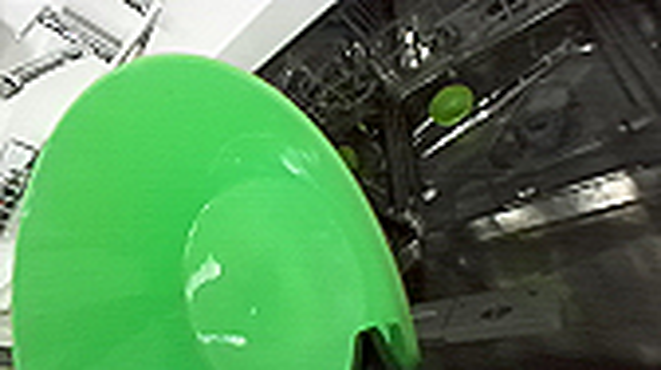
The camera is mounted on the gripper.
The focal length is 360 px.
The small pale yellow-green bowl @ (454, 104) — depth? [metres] 0.69m
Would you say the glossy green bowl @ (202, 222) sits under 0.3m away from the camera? yes
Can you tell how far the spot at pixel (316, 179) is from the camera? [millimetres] 129mm
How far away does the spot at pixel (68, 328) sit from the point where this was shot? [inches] 7in
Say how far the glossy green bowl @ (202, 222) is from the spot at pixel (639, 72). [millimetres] 625mm
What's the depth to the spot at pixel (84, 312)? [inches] 7in
